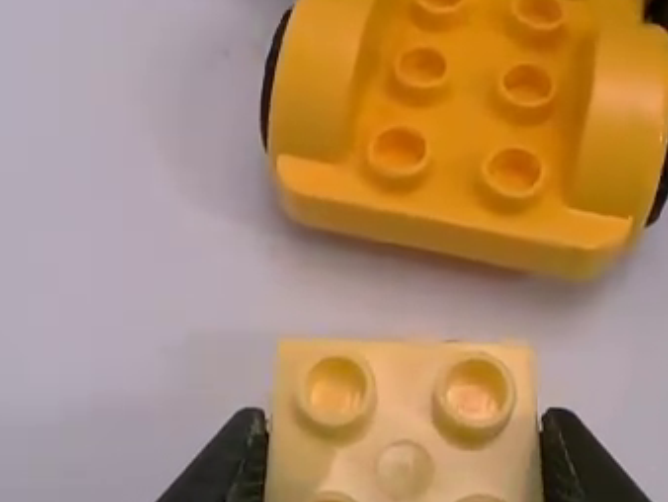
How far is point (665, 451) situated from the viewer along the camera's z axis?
110mm

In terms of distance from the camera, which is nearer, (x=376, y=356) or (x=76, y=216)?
(x=376, y=356)

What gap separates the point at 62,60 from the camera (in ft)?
0.490

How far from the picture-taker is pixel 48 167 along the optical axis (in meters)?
0.138

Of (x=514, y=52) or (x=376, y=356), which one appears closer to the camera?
(x=376, y=356)

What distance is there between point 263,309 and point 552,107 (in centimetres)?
5.4

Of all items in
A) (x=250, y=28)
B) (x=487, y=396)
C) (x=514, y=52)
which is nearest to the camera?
(x=487, y=396)

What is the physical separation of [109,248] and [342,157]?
4.4 cm

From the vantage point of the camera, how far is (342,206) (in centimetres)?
11.1

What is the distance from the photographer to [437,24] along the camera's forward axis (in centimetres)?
12.0

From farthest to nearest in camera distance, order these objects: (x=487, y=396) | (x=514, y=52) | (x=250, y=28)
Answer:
(x=250, y=28), (x=514, y=52), (x=487, y=396)

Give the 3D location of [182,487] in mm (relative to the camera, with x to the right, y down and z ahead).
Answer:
(-14, 22, 75)

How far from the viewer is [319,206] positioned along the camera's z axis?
0.113m

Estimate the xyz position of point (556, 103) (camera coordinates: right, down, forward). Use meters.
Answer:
(0.033, -0.022, 0.112)

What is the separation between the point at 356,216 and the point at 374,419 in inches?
1.22

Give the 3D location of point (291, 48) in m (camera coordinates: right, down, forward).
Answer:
(-0.006, -0.029, 0.109)

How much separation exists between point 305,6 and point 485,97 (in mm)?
30

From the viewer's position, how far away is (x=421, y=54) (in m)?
0.116

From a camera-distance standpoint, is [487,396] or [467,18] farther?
[467,18]

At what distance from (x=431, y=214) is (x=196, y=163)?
0.161 feet

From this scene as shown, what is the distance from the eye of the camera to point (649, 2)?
4.90 inches

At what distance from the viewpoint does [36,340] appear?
12.3 cm
